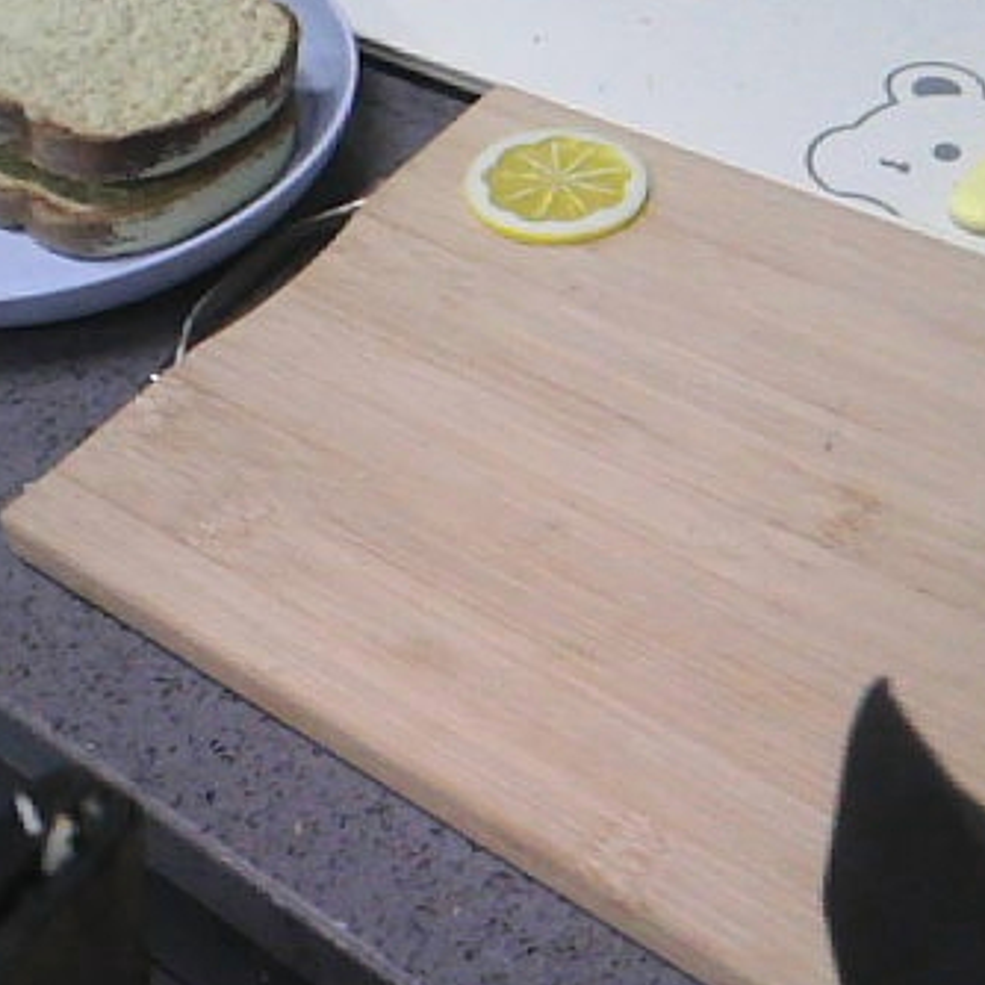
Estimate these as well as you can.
- required lateral move for the bread located at x=66, y=25: left
- sideways offset of the cutting board located at x=570, y=535 from fingertips (inches): right by 1.0
- TCP to the cutting board located at x=570, y=535 along tool axis (inches): 9.5
- approach-axis distance from the jaw tips to the bread located at x=66, y=25 (inches): 15.3
